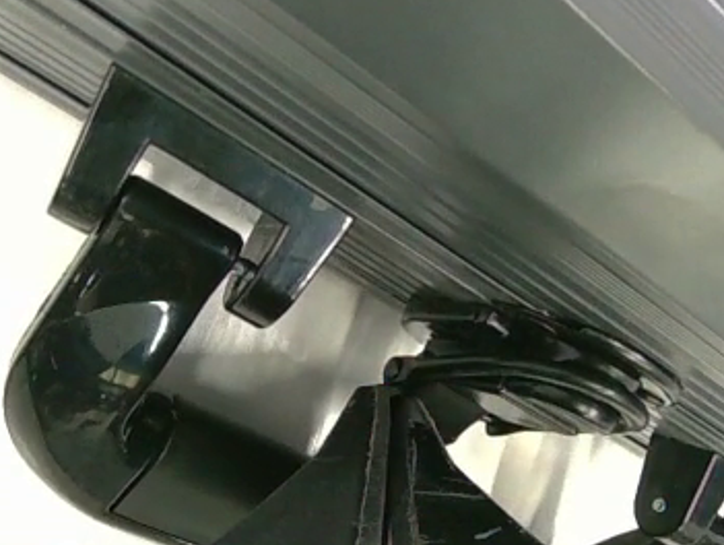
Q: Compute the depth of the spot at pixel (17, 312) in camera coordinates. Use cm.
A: 13.6 centimeters
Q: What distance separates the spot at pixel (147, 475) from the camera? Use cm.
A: 13.1 centimeters
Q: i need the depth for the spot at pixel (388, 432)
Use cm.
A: 12.0 centimeters
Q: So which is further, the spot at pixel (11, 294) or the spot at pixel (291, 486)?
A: The spot at pixel (11, 294)
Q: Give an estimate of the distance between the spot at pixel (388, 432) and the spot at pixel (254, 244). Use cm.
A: 3.5 centimeters
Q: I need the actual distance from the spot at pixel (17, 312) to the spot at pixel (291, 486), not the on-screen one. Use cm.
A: 6.5 centimeters
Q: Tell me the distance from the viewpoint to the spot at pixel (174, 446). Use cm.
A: 13.3 centimeters
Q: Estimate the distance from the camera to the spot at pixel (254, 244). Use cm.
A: 12.1 centimeters
